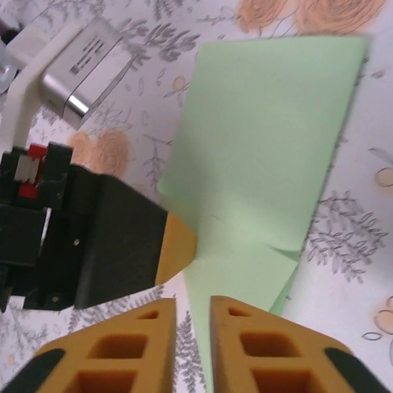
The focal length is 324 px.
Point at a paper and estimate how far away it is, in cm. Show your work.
Position in the image: (265, 180)
Edge pixels: (195, 335), (287, 38)
Apparent span = sqrt((287 - 195)^2 + (335 - 38)^2) = 311 px
Real span ≈ 16.8 cm
Depth = focal length * real span / apparent span = 324 * 16.8 / 311 = 17.5 cm
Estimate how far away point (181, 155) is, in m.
0.200
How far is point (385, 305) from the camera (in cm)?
13.0
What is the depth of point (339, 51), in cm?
15.0
